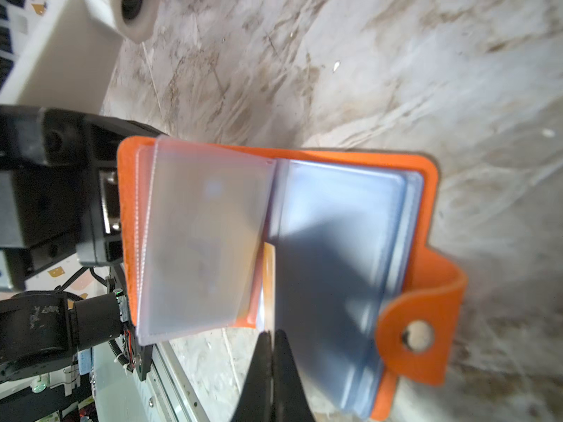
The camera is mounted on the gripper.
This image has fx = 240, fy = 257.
[request] Say the depth of the surface at (479, 140). Roughly is fine.
[reply] 8 cm
[request] What is the true 3D distance from the open wallet at (429, 285) to the surface at (479, 140)? Roughly is fine.
[reply] 5 cm
[request] Need the farther of the sleeves at (323, 273) and the card holder at (431, 256) from the camera.
[reply] the sleeves
[request] Need depth of the surface at (349, 405) from the camera. Roughly is fine.
[reply] 10 cm
[request] i need the depth for the open wallet at (429, 285)
Roughly is fine.
[reply] 9 cm
[request] I'm trying to figure out how much farther back the surface at (331, 342) is than the surface at (532, 336). Any idea? Roughly is fine.
[reply] 3 cm
[request] please estimate depth for the surface at (407, 128)
Roughly is fine.
[reply] 9 cm
[request] Please compute the straight-line distance between the sleeves at (323, 273) and the surface at (407, 128). Roughly is fine.
[reply] 6 cm
